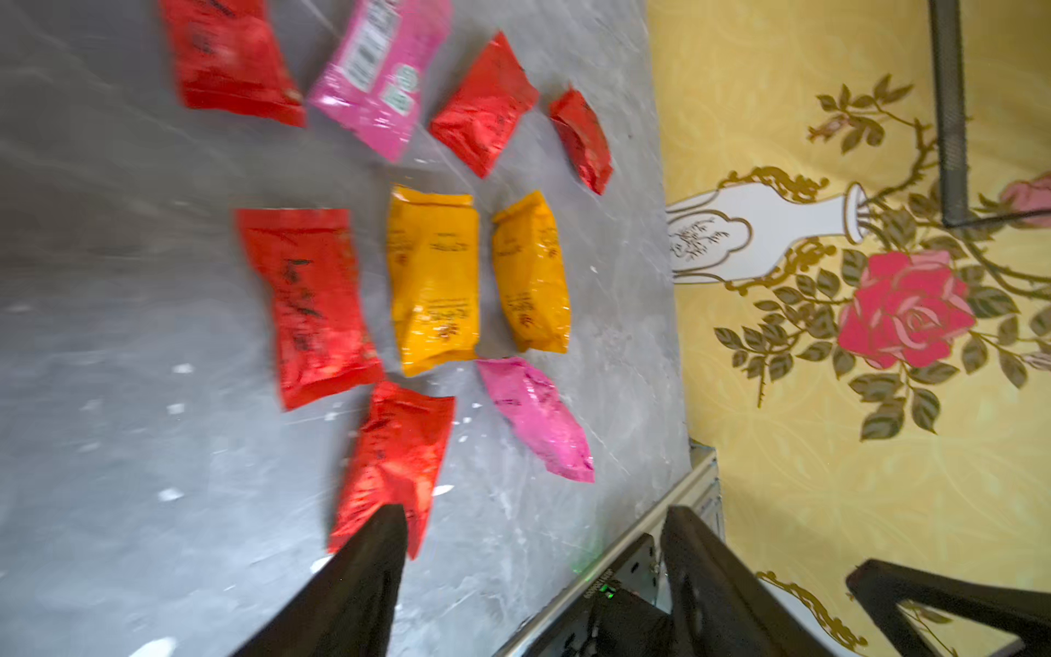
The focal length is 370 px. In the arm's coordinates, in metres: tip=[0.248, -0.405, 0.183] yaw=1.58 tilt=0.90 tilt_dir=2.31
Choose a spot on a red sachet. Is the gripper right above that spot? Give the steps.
Red sachet: at (392, 455)
Going straight down, the gripper lands at: (330, 427)
Offset right in the image ≈ 0.025 m
Offset up in the image ≈ -0.014 m
Image right, in the arm's axes = (cos(yaw), sin(yaw)) = (cos(1.58), sin(1.58)) = (-0.009, 1.000)
Image up, in the arm's axes = (-sin(yaw), cos(yaw)) = (-1.000, -0.009)
Move = offset right × image right + offset up × image up = 0.025 × (-0.009, 1.000) + (-0.014) × (-1.000, -0.009) = (0.014, 0.025) m
Target = tip + move = (0.248, -0.405) + (0.014, 0.025) = (0.262, -0.380) m
Length of the move = √(0.014² + 0.025²) = 0.029 m
Lined up (within 0.02 m)? 0.029 ≥ 0.02, so no
